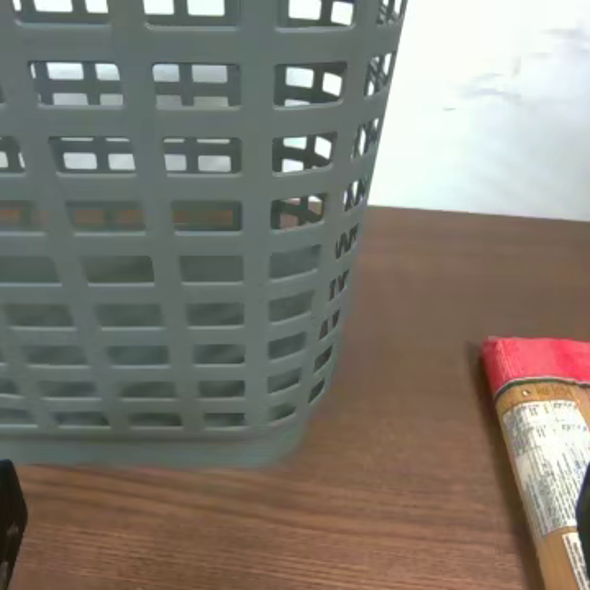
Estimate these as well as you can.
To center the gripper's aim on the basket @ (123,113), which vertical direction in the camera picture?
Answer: Up
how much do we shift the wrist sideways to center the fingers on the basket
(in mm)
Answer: 57 millimeters to the left
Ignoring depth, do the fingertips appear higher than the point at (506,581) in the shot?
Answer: Yes
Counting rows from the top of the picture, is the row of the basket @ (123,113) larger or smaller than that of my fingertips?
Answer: Smaller
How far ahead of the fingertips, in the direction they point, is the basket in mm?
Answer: 98 millimeters
